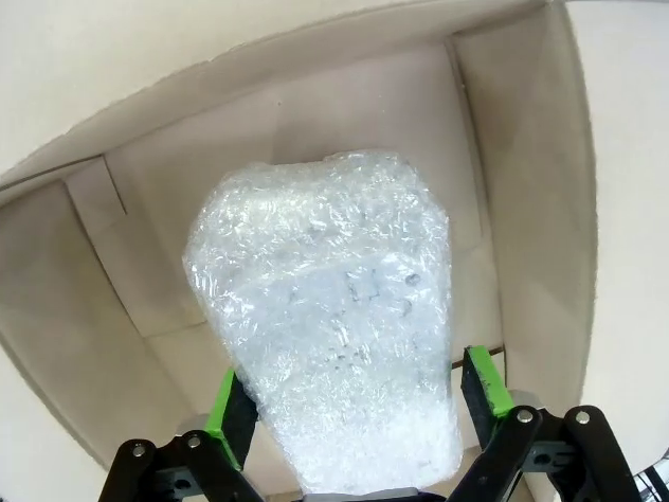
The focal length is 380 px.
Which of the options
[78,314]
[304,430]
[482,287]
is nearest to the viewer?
[304,430]

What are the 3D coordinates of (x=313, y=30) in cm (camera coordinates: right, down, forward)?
(-0.5, -5.7, 8.8)

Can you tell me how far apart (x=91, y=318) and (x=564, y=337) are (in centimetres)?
26.1

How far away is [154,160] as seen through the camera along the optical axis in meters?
0.196

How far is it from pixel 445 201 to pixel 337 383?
131 millimetres

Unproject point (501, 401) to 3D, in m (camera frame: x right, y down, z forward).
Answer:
(0.048, 0.043, 0.096)

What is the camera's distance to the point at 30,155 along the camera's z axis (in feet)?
0.301

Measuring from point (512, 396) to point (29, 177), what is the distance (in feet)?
0.653

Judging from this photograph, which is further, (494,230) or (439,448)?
(494,230)

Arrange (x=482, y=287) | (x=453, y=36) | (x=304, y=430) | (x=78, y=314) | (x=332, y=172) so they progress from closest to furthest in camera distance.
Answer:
(x=332, y=172) < (x=304, y=430) < (x=453, y=36) < (x=78, y=314) < (x=482, y=287)

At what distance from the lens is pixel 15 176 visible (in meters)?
0.105

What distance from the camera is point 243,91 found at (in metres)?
0.169

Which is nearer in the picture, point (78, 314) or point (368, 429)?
point (368, 429)

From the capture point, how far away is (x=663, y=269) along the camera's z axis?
121 millimetres

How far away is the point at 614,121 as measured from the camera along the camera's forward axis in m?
0.098

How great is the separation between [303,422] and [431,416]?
5.0 centimetres

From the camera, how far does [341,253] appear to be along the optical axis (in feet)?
0.356

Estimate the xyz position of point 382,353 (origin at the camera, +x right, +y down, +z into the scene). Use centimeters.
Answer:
(1.6, 3.3, 12.1)

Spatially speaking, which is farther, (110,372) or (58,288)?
(110,372)

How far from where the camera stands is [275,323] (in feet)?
0.375

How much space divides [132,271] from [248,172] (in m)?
0.152

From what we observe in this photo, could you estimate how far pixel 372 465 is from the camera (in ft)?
0.485

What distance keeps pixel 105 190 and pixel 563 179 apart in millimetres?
237
